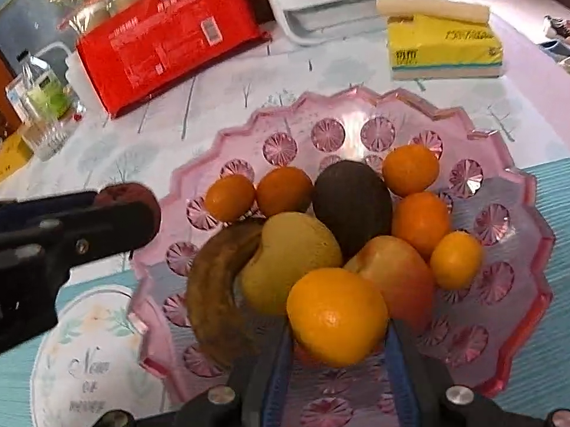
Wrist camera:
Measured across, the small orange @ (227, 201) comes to 3.8 centimetres.
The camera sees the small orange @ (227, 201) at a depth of 25.4 centimetres.
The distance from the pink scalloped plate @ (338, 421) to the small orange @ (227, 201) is 16.9 centimetres.
